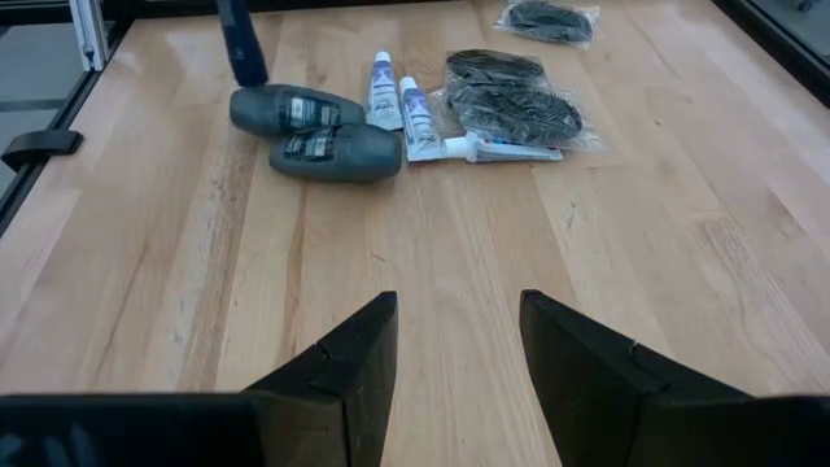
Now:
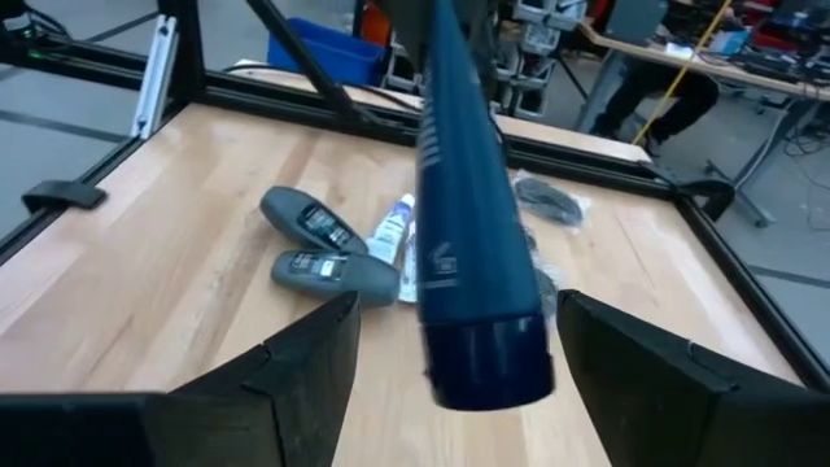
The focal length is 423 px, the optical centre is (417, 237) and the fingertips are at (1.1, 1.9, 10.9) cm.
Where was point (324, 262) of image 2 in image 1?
[317, 141]
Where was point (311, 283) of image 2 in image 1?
[311, 166]
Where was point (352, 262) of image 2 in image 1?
[345, 136]
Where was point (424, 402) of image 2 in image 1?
[453, 252]
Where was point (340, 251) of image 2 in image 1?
[332, 126]
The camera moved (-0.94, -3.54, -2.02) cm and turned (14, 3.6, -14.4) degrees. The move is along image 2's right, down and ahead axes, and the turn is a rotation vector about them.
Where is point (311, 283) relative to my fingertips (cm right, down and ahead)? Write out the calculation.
Same point in image 1: (311, 166)
Lens distortion: small
Without the rotation = (311, 166) rotated by (-14, -3.6, 14.4) degrees = (293, 241)
Shift in y = 241 - 283 = -42 px
Pixels from centre = 241 - 237 = 4 px
Depth = (focal length * move down - pixels from centre * move ahead) / shift = (423 * (-3.54) - 4 * (-2.02)) / (-42) = (-1497.42 - (-8.08)) / (-42) = -1489.34 / (-42) = 35.5 cm
Right of the camera = (x - centre x) * depth / focal length = (311 - 417) * 35.5 / 423 = -8.9 cm
Down from the camera = (y - centre y) * depth / focal length = (283 - 237) * 35.5 / 423 = 3.9 cm
From the fingertips = (right, down, depth) - fingertips = (-8.9, 3.9, 35.5) - (1.1, 1.9, 10.9) = (-10.0, 2.0, 24.6) cm
Between the fingers? no
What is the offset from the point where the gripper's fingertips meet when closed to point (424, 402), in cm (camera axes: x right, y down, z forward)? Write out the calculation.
Same point in image 1: (453, 252)
Lens distortion: small
Without the rotation = (453, 252) rotated by (-14, -3.6, 14.4) degrees = (409, 363)
Shift in y = 363 - 402 = -39 px
Pixels from centre = 363 - 237 = 126 px
Depth = (focal length * move down - pixels from centre * move ahead) / shift = (423 * (-3.54) - 126 * (-2.02)) / (-39) = (-1497.42 - (-254.52)) / (-39) = -1242.9 / (-39) = 31.9 cm
Right of the camera = (x - centre x) * depth / focal length = (424 - 417) * 31.9 / 423 = 0.5 cm
Down from the camera = (y - centre y) * depth / focal length = (402 - 237) * 31.9 / 423 = 12.4 cm
From the fingertips = (right, down, depth) - fingertips = (0.5, 12.4, 31.9) - (1.1, 1.9, 10.9) = (-0.6, 10.5, 21.0) cm
Between the fingers? no
